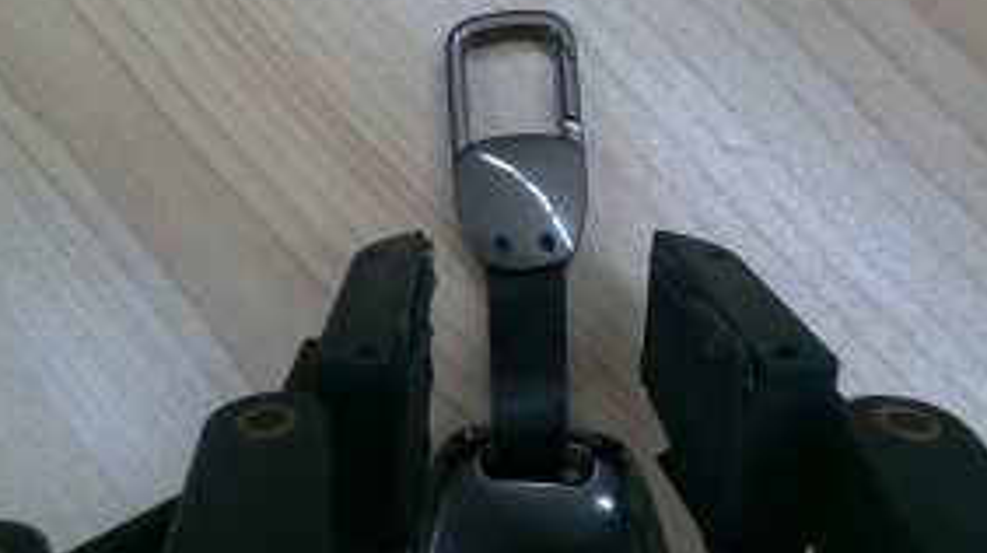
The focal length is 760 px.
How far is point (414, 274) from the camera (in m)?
0.089
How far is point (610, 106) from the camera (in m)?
0.126
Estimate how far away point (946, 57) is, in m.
0.122
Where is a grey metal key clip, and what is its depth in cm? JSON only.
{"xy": [519, 173], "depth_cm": 11.7}
